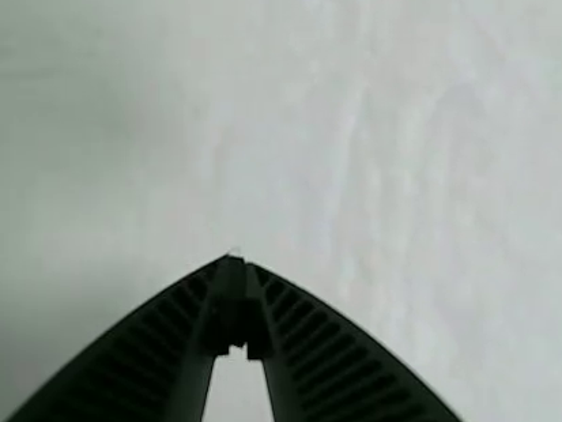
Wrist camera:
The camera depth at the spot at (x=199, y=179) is 17.3 cm.
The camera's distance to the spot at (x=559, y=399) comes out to 19.2 cm.
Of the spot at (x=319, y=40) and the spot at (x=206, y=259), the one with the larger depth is the spot at (x=206, y=259).
